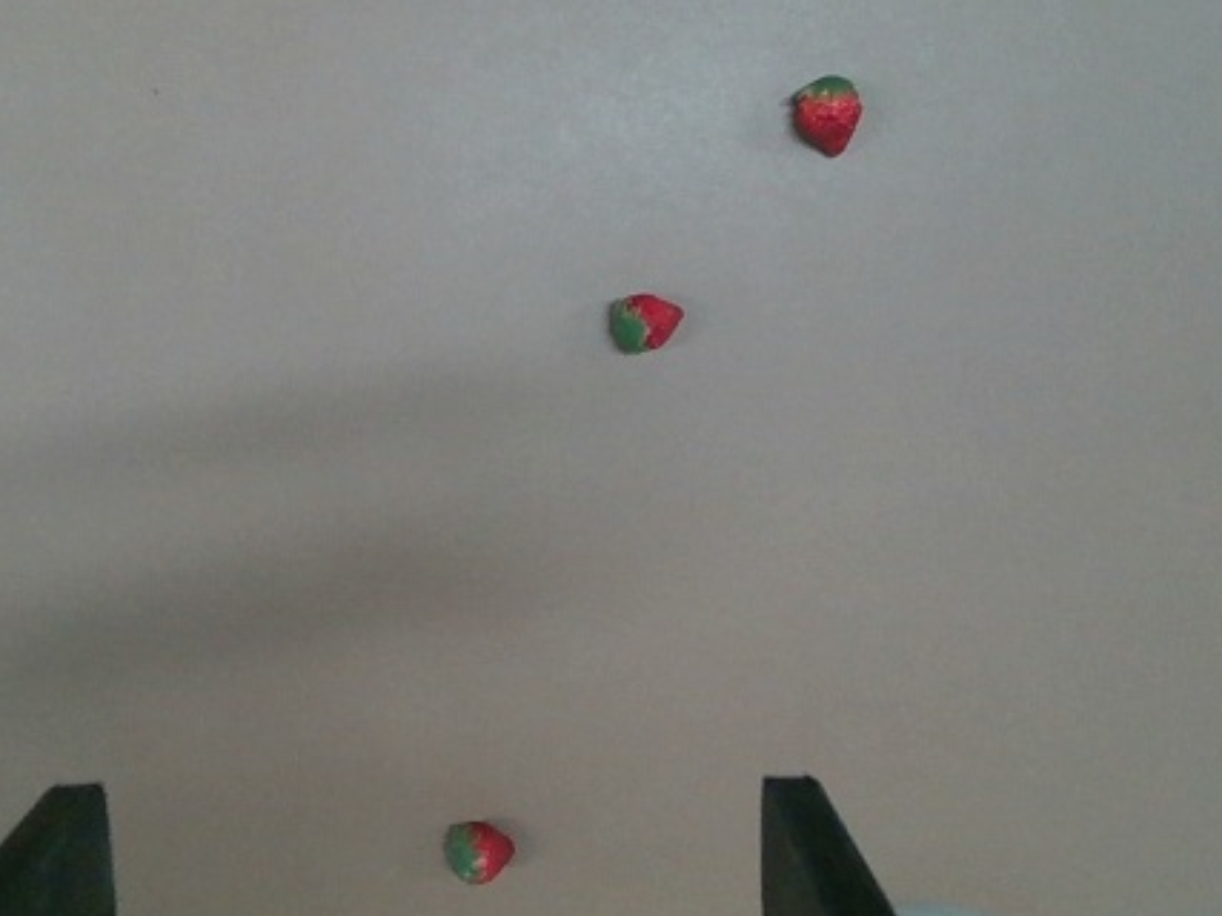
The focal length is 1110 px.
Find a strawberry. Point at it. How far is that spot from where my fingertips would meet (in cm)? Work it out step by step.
Where the fingertips would meet: pixel (438, 797), depth ~ 16.4 cm
Strawberry: pixel (825, 110), depth ~ 56.0 cm
Ahead = object depth - fingertip depth = 56.0 - 16.4 = 39.6 cm
Right of the fingertips ~ 17.0 cm
Down from the fingertips ~ -20.3 cm
Straight-line distance = sqrt(ahead**2 + right**2 + down**2) = sqrt(39.6**2 + 17.0**2 + (-20.3)**2) = 47.6 cm
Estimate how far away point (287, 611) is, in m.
0.616
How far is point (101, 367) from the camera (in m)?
0.594
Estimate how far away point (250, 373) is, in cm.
59.5
